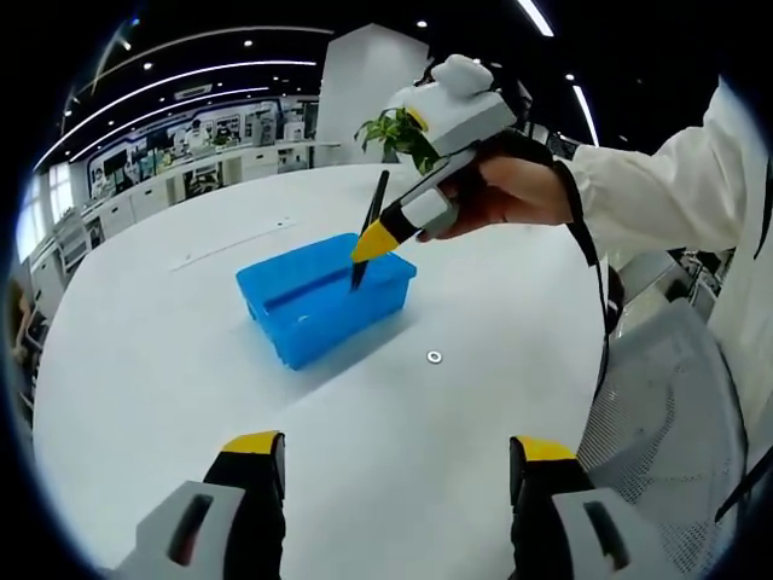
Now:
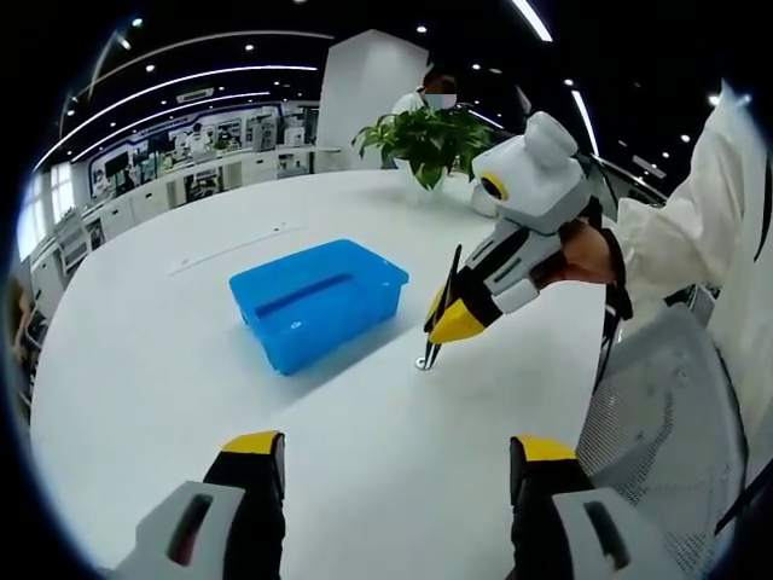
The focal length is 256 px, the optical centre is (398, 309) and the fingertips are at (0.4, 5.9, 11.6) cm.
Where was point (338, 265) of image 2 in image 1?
[345, 258]
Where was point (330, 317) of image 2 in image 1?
[338, 310]
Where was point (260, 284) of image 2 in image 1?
[268, 278]
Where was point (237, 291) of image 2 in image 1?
[244, 285]
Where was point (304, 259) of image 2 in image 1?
[312, 252]
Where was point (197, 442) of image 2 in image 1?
[201, 441]
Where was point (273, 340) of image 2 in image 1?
[282, 334]
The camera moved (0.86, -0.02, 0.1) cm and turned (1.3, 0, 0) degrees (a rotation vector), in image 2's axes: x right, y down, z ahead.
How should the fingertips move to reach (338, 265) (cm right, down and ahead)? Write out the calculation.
Same point in image 1: (345, 258)
Lens distortion: small
With the camera's turn undone = (345, 258) rotated by (-1.3, 0, 0) degrees = (345, 264)
Disparity in x = 345 − 338 = 7 px, too small to triangulate
Estimated depth ≈ 33.7 cm
Right of the camera ≈ -8.1 cm
Down from the camera ≈ -6.0 cm
From the fingertips = (right, down, depth) − fingertips = (-8.1, -6.0, 33.7) − (0.4, 5.9, 11.6) = (-8.5, -11.9, 22.1) cm
Would closing now pinch that exact spot? no
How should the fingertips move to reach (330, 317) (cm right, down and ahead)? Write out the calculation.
Same point in image 1: (338, 310)
Lens distortion: small
With the camera's turn undone = (338, 310) rotated by (-1.3, 0, 0) degrees = (338, 316)
Disparity in x = 338 − 330 = 8 px, too small to triangulate
Estimated depth ≈ 22.0 cm
Right of the camera ≈ -6.0 cm
Down from the camera ≈ 0.7 cm
From the fingertips = (right, down, depth) − fingertips = (-6.0, 0.7, 22.0) − (0.4, 5.9, 11.6) = (-6.4, -5.2, 10.4) cm
Would closing now pinch that exact spot? no
